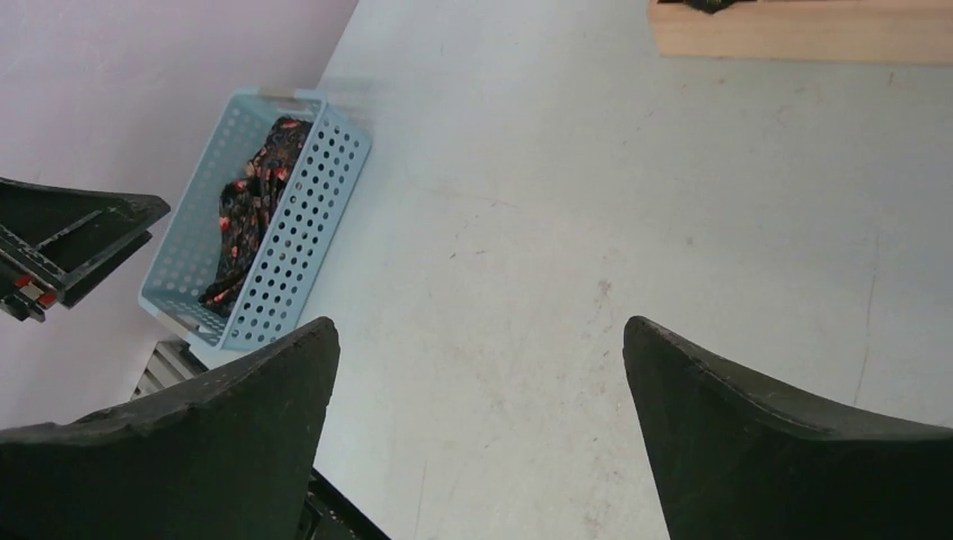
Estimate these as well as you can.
From the jaws, how far left or right is the basket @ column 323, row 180? (in cm) Round it. Answer: Left by 17 cm
How far past the fingertips, in the pointing direction, is the basket? (in cm) Round it. Answer: 33 cm
